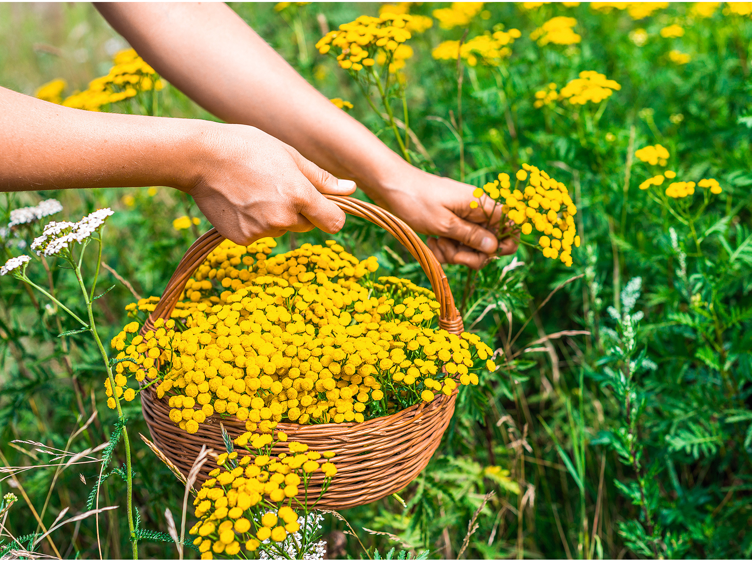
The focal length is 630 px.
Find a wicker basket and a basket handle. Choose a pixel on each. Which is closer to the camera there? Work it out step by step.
Wicker basket: at (353, 443), depth: about 45.1 cm
Basket handle: at (349, 208), depth: about 52.0 cm
Comparison: 45.1 < 52.0
Answer: wicker basket
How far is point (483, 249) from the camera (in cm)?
62.3
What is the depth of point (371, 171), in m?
0.635
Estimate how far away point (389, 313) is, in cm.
53.2
